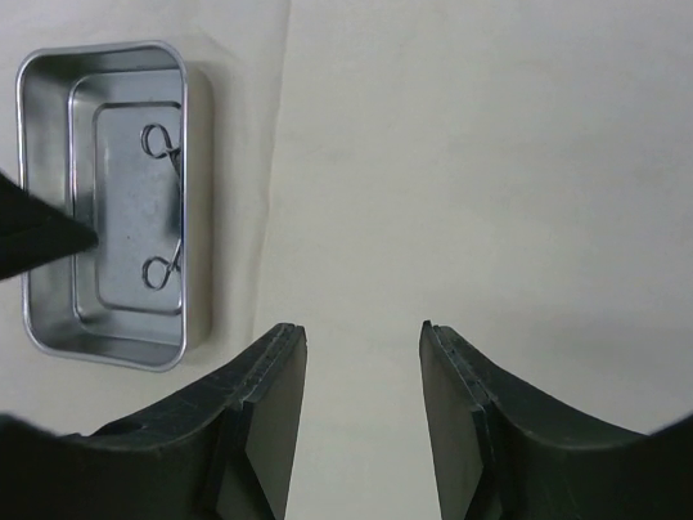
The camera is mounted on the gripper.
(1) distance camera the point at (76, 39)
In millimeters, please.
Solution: ~430 mm
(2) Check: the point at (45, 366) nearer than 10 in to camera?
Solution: Nope
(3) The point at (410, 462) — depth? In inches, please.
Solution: ~14.4 in
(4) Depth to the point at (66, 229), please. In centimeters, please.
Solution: ~33.2 cm
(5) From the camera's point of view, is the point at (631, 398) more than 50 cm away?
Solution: Nope
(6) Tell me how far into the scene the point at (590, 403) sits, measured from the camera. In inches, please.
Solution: ~12.6 in
